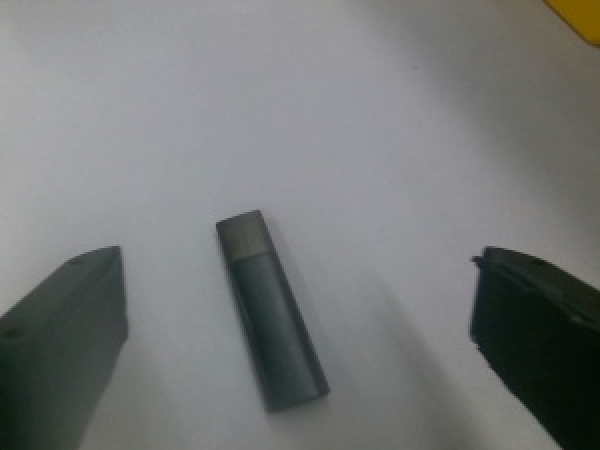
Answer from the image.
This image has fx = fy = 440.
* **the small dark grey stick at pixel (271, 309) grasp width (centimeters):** 2
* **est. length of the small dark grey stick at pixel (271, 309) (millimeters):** 61
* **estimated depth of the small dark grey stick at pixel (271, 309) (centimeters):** 13
